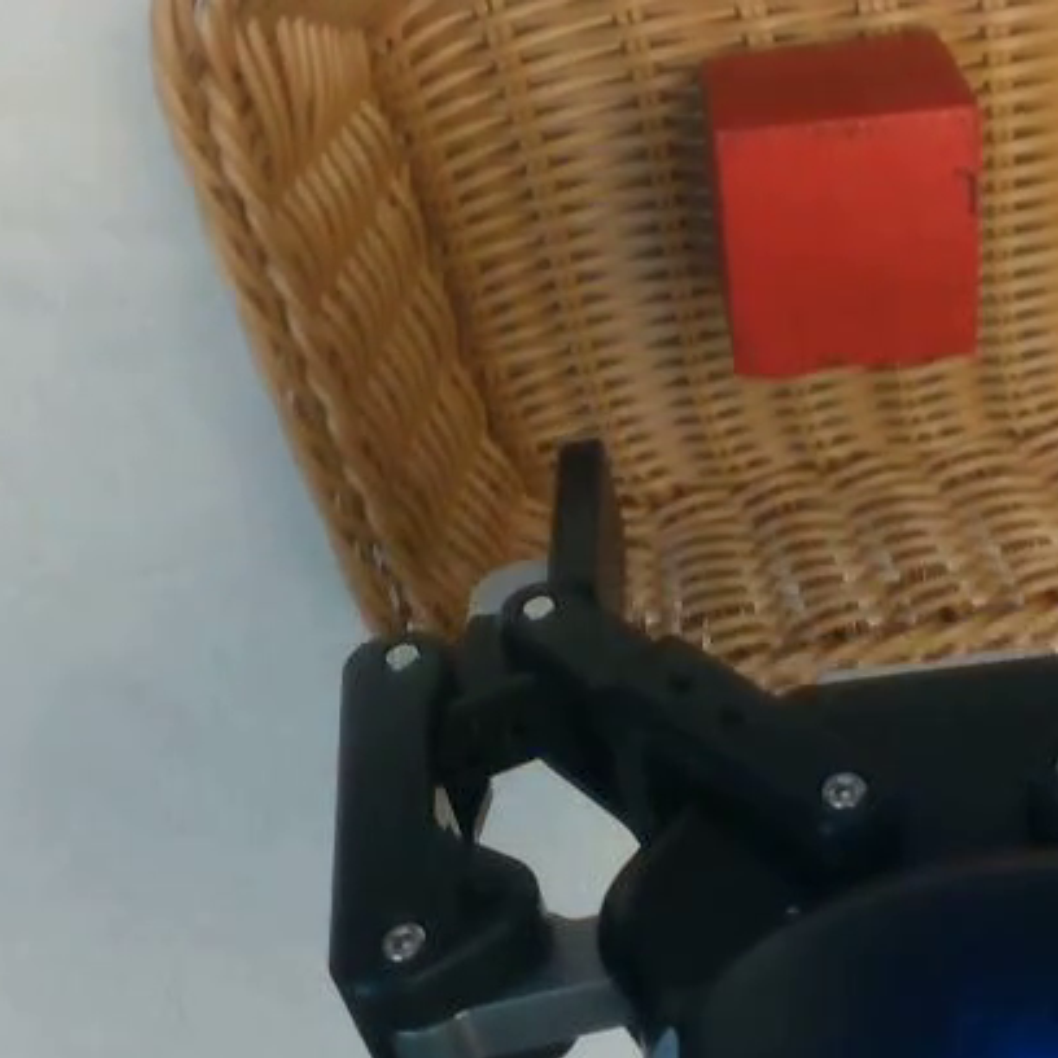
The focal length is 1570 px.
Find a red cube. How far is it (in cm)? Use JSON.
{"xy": [844, 143], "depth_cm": 29.0}
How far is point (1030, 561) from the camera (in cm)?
36.7
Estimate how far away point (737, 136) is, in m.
0.290
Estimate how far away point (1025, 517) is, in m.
0.374
